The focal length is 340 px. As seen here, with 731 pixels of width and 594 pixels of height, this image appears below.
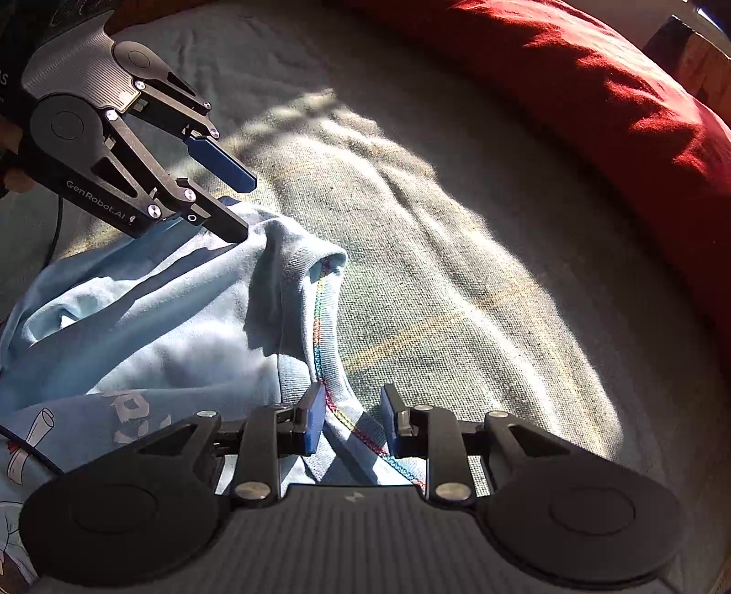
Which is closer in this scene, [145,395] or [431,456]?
[431,456]

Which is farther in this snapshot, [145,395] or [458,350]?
[458,350]

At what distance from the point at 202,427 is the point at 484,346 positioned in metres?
0.15

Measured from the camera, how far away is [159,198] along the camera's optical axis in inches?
5.47

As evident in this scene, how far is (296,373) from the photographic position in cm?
16.0

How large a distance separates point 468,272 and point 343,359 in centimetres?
9.9

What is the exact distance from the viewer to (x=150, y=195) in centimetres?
13.5

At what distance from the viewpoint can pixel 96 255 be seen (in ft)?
0.59

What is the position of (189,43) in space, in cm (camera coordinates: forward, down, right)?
(46.3, -54.6, -33.1)

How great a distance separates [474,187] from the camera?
254mm

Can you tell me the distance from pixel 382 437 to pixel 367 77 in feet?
1.36

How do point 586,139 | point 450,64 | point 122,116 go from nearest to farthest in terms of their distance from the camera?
point 122,116 → point 586,139 → point 450,64

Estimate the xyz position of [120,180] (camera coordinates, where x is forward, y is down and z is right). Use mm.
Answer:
(118, -60, -105)

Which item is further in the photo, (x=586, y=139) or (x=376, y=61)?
(x=376, y=61)

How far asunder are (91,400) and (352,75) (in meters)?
0.44

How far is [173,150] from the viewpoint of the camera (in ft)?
0.88

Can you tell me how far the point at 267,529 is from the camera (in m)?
0.05

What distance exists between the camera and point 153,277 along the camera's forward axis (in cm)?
16.0

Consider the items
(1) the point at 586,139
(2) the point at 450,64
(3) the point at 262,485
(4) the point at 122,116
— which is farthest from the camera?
(2) the point at 450,64

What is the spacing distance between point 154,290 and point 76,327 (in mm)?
50

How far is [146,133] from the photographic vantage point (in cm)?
28.6

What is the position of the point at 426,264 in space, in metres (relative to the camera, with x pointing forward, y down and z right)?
(0.211, -0.031, 0.046)

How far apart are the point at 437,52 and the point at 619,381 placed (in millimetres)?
462
